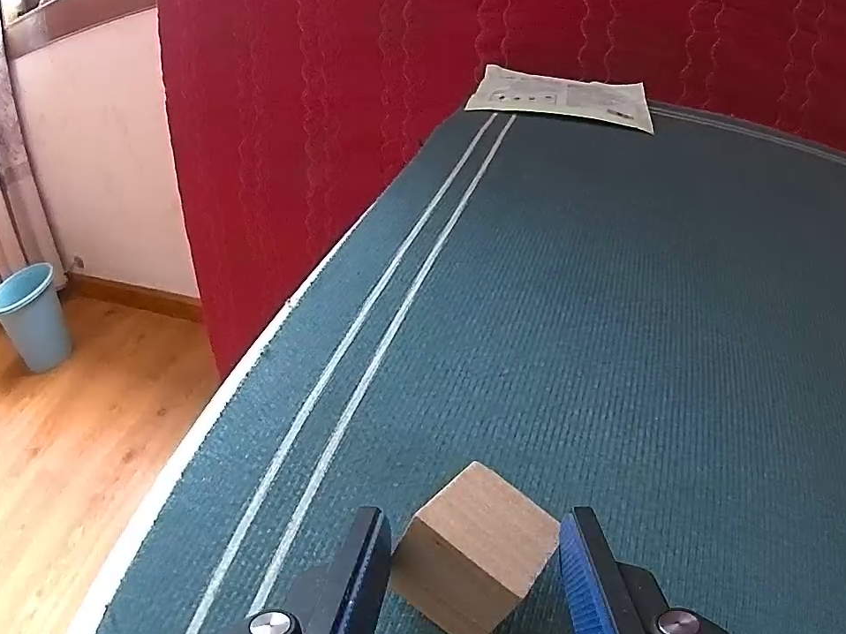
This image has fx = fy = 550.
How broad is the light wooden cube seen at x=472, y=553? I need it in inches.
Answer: 1.2 in
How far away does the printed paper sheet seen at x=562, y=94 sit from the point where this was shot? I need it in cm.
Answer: 39.7 cm
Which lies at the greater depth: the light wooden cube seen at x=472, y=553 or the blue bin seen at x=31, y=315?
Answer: The blue bin
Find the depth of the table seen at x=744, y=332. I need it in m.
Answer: 0.210 m
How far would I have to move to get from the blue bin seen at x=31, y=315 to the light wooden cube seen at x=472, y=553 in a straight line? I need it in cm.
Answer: 150.8 cm
